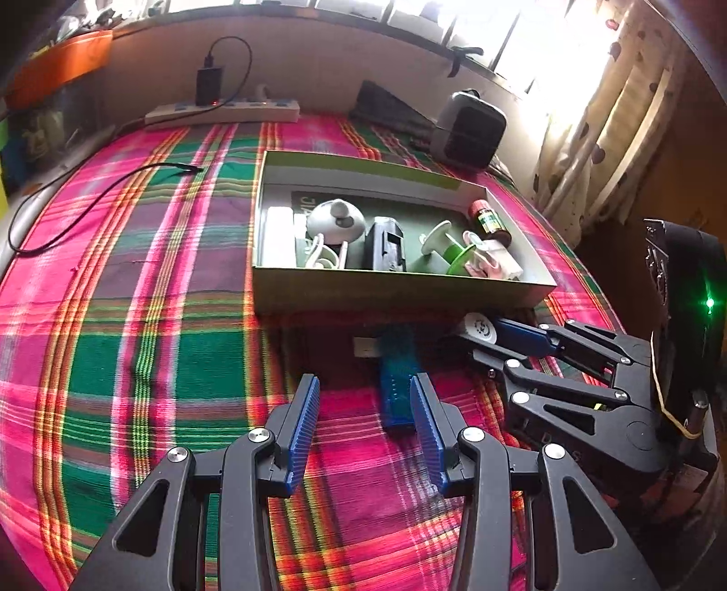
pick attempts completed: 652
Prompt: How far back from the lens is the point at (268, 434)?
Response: 8 cm

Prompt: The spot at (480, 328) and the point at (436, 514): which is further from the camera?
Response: The spot at (480, 328)

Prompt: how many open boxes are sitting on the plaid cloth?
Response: There is one open box on the cloth.

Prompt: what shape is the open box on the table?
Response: rectangular

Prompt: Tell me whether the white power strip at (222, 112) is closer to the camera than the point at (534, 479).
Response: No

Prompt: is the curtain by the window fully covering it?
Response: no, it's off to the side

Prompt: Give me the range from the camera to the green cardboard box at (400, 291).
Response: 16 cm

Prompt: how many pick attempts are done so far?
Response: 652 pick attempts

